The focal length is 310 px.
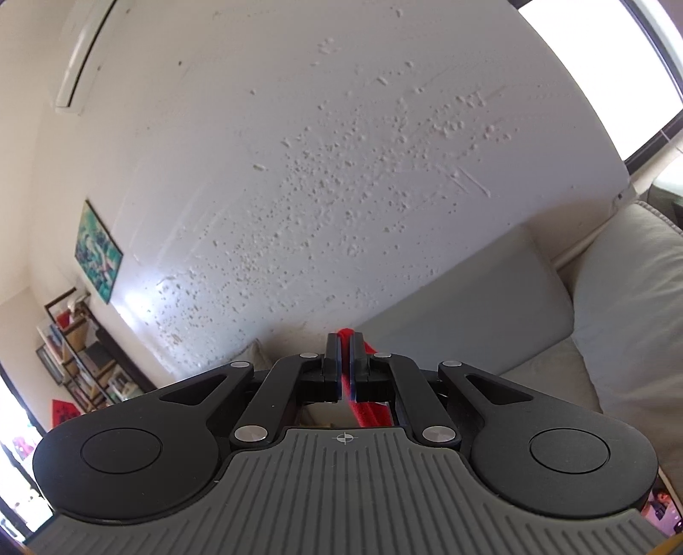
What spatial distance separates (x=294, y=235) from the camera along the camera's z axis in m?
0.892

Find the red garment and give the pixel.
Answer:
(370, 412)

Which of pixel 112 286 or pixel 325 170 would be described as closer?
pixel 325 170

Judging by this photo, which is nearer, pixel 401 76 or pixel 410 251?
pixel 401 76

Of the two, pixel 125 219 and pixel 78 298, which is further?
pixel 78 298

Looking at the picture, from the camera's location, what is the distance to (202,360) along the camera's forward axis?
4.204ft

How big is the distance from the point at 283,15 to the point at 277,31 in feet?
0.170

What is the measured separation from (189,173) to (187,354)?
0.844 m

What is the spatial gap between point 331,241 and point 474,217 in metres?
0.385

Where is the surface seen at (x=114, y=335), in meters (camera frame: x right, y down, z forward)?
(-1.424, 0.400, 1.507)

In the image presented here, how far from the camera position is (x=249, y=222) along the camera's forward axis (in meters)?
0.916

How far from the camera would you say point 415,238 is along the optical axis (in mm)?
796

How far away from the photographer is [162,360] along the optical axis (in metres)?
1.417

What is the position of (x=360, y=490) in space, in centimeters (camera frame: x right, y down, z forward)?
(0.2, 3.7, 4.3)

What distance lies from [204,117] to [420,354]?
0.913 meters

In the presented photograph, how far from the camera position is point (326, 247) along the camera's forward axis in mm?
880

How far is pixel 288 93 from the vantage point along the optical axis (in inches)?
28.44

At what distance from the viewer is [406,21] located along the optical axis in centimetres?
57.0
